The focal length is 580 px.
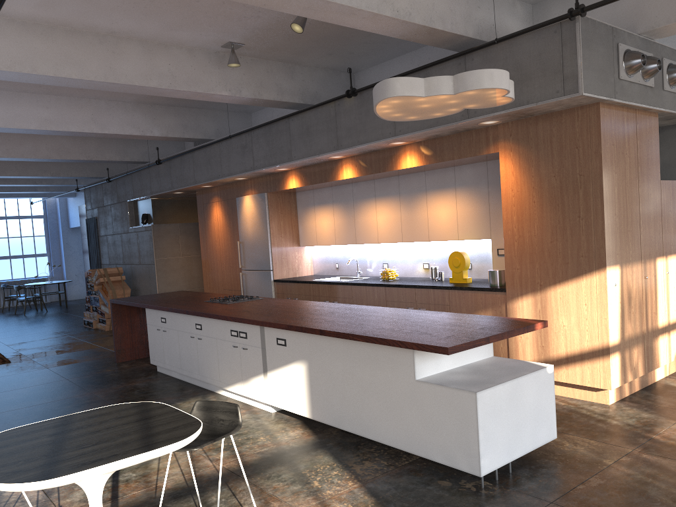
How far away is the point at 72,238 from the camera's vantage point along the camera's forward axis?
66.7 feet

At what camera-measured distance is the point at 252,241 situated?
9.66 metres

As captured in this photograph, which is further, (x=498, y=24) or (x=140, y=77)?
(x=140, y=77)

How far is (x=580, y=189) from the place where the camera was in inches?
208

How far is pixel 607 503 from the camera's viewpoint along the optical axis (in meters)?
3.52

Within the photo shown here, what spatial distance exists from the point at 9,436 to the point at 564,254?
458 centimetres

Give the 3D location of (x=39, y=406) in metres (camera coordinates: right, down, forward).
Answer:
(-3.64, 1.58, 6.57)

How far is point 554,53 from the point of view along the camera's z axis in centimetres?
484

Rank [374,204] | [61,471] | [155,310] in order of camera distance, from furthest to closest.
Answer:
[374,204] → [155,310] → [61,471]

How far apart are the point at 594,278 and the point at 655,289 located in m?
1.00

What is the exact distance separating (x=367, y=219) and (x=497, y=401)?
486 cm

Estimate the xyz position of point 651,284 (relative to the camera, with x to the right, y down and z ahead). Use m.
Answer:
(2.85, 0.18, 5.77)

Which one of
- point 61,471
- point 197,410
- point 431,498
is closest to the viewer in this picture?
point 61,471

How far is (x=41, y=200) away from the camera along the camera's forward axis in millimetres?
18145

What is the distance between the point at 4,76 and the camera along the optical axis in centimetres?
573

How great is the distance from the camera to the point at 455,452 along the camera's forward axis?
3.90m

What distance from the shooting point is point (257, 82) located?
288 inches

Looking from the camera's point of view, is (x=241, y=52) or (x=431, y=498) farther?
(x=241, y=52)

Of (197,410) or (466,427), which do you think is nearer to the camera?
(197,410)

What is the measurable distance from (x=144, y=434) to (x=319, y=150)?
17.8 ft

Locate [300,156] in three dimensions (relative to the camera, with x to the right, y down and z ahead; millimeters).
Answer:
(-830, -1453, 7711)

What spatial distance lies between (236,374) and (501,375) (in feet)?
10.2

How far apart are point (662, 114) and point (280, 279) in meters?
5.78
